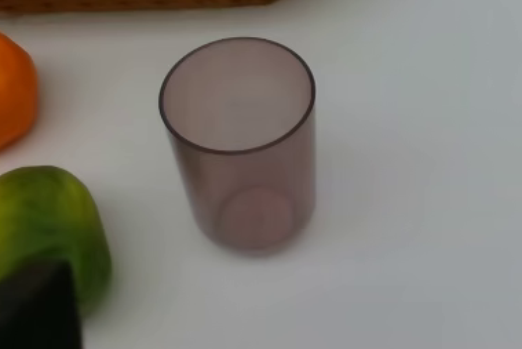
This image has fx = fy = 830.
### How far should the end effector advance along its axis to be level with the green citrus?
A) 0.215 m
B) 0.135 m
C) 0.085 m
A

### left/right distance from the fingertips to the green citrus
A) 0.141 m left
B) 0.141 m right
A

